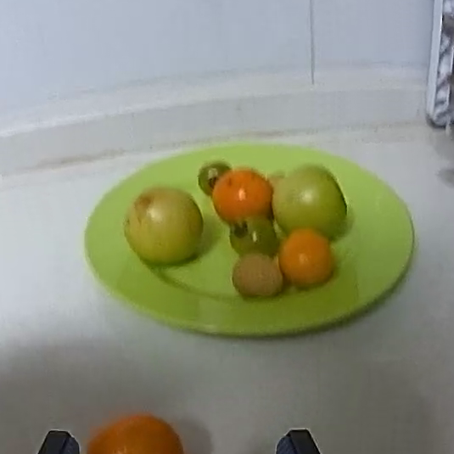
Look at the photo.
From where the picture was taken, the smaller orange at (304, 256) is about 287 millimetres away.
To grasp the smaller orange at (304, 256), the gripper must open about 32 millimetres.
The estimated depth of the green plate from the camera is 301 millimetres.
